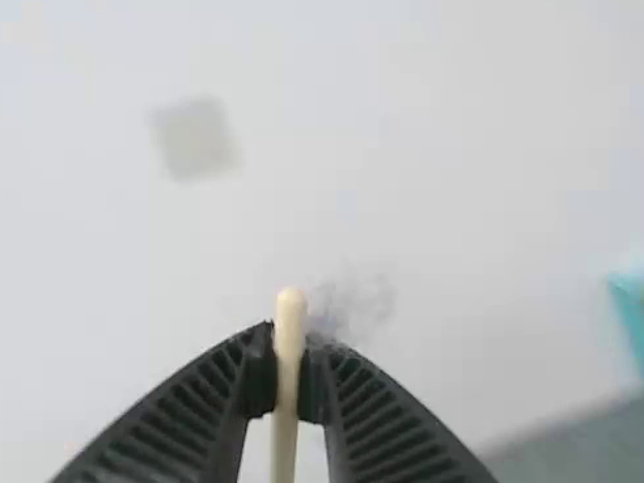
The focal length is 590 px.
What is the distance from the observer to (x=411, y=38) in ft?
1.45

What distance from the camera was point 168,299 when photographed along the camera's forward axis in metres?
0.50

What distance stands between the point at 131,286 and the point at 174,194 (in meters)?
0.09

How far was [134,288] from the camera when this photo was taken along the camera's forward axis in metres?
0.49

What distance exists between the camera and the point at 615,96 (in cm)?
47.8

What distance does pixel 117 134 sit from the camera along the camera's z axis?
44.9 cm

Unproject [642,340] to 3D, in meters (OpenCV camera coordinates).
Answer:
(0.298, 0.093, 0.551)

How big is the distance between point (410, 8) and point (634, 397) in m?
0.42

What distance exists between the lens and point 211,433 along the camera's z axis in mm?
93

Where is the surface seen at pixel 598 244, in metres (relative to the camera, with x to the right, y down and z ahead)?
(0.246, 0.002, 0.523)

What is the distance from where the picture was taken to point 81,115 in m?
0.44

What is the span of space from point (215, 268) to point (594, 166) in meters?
0.33

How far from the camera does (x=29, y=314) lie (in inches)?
19.39

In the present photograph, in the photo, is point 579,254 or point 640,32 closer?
point 640,32

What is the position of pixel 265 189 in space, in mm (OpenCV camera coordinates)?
(-46, -42, 473)

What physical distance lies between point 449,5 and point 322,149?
5.62 inches

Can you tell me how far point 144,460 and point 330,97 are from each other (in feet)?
1.29

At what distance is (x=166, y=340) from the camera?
0.51m

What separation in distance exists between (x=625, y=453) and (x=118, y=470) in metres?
0.54

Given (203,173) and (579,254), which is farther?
(579,254)

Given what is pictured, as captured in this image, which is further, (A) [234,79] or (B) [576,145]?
(B) [576,145]
